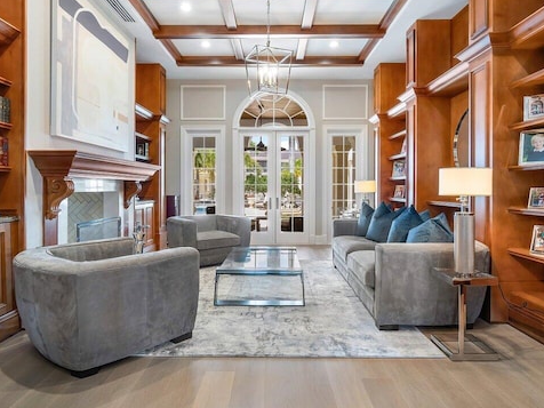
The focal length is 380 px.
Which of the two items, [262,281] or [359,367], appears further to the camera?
[262,281]

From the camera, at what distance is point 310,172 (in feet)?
24.5

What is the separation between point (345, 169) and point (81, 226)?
4.94 meters

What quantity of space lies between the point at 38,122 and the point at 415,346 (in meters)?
3.54

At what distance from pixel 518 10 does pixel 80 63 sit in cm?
405

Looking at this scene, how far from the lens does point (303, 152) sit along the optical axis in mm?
7516

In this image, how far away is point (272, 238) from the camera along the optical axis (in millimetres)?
7601

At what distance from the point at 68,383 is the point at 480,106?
12.3ft

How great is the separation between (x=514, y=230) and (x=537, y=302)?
587mm

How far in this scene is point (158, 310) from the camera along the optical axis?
2.61 metres

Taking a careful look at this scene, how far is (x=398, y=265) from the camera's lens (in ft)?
9.95

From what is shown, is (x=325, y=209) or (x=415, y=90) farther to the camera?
(x=325, y=209)

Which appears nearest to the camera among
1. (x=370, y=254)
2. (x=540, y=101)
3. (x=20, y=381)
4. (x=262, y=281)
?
(x=20, y=381)

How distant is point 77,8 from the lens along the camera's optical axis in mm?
3787

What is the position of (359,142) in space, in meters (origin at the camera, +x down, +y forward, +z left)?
(-1.22, 7.47, -1.72)

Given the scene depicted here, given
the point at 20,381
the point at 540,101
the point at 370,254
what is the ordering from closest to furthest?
the point at 20,381 → the point at 540,101 → the point at 370,254

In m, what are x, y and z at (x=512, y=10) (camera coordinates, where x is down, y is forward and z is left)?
(-1.58, 3.09, -1.97)

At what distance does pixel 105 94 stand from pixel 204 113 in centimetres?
309

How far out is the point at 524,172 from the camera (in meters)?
3.19

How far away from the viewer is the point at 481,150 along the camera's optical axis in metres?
3.34

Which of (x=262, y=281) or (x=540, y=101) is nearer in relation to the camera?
(x=540, y=101)

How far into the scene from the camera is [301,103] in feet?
24.4

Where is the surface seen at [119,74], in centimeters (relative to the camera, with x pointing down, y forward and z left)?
(-165, 484, 195)
